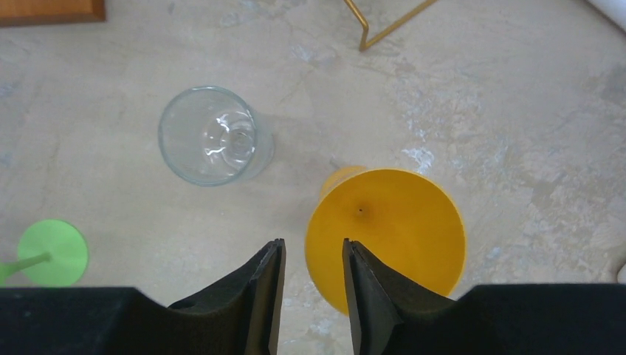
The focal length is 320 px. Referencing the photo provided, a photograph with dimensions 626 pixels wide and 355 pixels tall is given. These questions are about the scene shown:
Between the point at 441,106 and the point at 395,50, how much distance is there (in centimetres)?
7.4

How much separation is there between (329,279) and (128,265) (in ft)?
0.875

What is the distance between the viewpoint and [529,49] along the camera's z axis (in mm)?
321

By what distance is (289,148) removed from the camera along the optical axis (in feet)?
1.074

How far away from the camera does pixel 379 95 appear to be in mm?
324

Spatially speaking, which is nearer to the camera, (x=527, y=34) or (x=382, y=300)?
(x=382, y=300)

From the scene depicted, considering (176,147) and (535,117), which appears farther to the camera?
(535,117)

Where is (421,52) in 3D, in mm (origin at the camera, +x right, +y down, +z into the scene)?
(103, -129, 322)

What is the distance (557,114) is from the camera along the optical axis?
0.323 m

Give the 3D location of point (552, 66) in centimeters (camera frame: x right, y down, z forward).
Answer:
(23.7, -11.6, 32.1)

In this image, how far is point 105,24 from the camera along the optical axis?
1.061ft

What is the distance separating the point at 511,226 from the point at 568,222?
2.34 inches

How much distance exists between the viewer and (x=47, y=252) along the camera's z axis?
334mm

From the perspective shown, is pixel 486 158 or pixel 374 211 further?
pixel 486 158

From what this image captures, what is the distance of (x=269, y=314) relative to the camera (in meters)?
0.115

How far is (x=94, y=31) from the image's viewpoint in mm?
324

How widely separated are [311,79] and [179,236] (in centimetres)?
21.2
